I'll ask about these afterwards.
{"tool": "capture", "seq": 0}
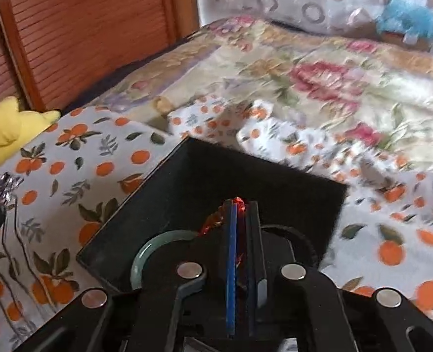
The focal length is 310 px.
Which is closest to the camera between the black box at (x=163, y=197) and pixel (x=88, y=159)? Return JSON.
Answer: {"value": "black box at (x=163, y=197)"}
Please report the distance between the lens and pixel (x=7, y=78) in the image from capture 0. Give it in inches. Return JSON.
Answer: {"value_in": 28.0}
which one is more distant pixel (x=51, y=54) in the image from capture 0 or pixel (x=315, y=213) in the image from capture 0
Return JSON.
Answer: {"value": "pixel (x=51, y=54) in the image from capture 0"}
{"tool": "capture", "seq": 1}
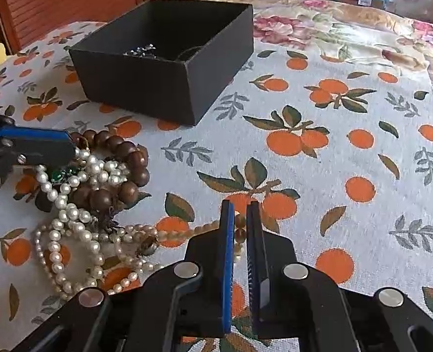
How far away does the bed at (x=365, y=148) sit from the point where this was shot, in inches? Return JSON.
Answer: {"value_in": 7.9}
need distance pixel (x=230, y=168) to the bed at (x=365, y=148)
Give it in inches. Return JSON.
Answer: {"value_in": 3.9}
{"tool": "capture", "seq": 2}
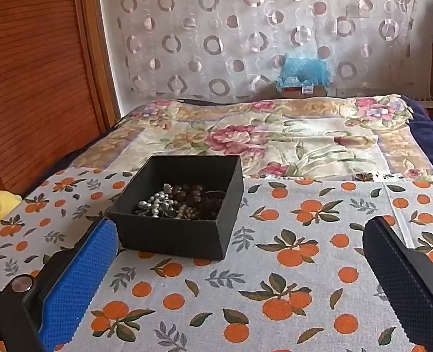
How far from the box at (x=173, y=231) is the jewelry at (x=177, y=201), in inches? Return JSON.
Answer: {"value_in": 3.5}
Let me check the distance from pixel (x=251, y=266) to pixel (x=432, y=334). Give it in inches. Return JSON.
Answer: {"value_in": 10.0}
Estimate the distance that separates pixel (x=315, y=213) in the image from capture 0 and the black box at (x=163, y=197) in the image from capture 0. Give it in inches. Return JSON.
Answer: {"value_in": 4.4}
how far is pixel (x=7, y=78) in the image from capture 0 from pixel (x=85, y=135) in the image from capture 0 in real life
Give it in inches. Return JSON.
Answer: {"value_in": 24.4}
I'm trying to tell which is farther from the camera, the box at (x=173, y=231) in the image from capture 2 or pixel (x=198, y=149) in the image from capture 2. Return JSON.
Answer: {"value": "pixel (x=198, y=149) in the image from capture 2"}
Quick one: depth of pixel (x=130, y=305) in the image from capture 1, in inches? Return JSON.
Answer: {"value_in": 3.0}
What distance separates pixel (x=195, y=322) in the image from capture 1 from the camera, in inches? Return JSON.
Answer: {"value_in": 2.8}
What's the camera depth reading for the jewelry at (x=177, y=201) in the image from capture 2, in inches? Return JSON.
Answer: {"value_in": 15.4}
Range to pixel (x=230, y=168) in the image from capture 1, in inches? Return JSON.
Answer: {"value_in": 7.9}
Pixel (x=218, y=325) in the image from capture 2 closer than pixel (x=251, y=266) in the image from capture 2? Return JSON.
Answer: {"value": true}
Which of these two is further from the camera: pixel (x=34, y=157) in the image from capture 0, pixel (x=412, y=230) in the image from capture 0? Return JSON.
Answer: {"value": "pixel (x=34, y=157) in the image from capture 0"}
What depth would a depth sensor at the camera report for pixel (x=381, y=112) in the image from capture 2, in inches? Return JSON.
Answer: {"value_in": 47.2}
